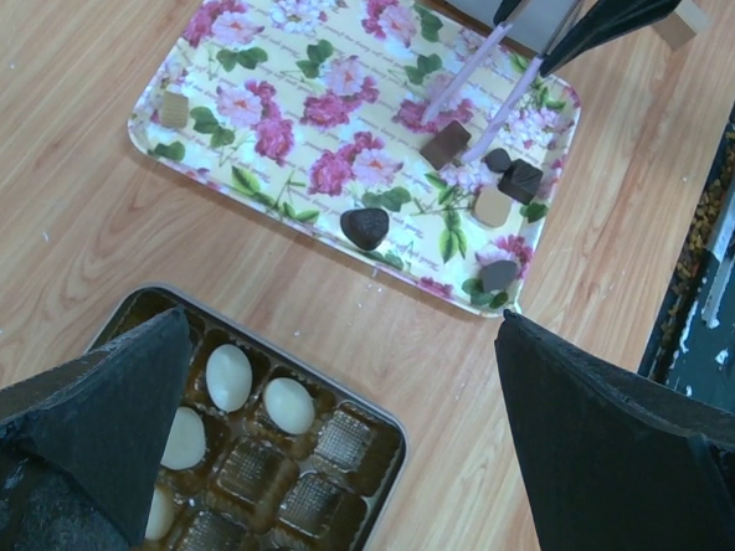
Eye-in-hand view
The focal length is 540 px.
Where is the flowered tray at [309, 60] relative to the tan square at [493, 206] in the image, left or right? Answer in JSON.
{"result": "left"}
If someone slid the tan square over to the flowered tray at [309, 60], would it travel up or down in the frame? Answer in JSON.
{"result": "up"}
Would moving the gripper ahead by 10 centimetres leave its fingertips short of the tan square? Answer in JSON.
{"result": true}
